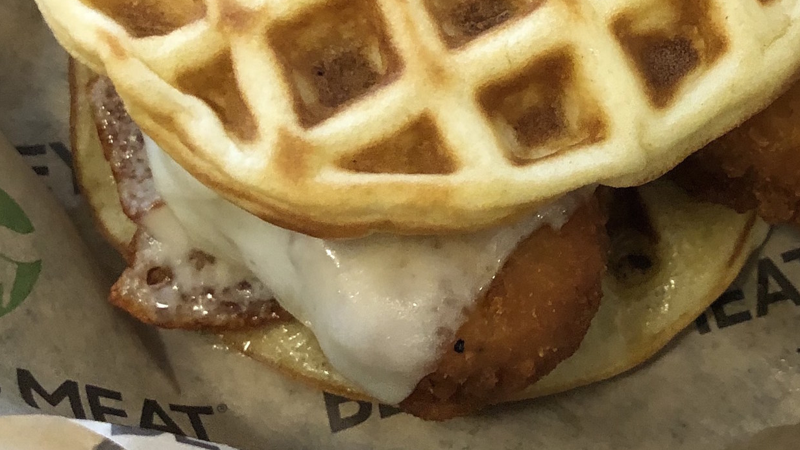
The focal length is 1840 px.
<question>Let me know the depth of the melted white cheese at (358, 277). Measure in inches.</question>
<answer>The camera is 8.1 in from the melted white cheese at (358, 277).</answer>
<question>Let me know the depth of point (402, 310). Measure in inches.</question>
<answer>The camera is 8.1 in from point (402, 310).</answer>
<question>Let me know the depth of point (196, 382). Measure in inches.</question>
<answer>The camera is 8.8 in from point (196, 382).</answer>
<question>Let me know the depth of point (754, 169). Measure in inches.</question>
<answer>The camera is 8.9 in from point (754, 169).</answer>
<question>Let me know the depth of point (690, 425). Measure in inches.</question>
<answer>The camera is 9.1 in from point (690, 425).</answer>
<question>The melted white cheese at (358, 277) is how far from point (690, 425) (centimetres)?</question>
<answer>The distance is about 5.0 cm.</answer>
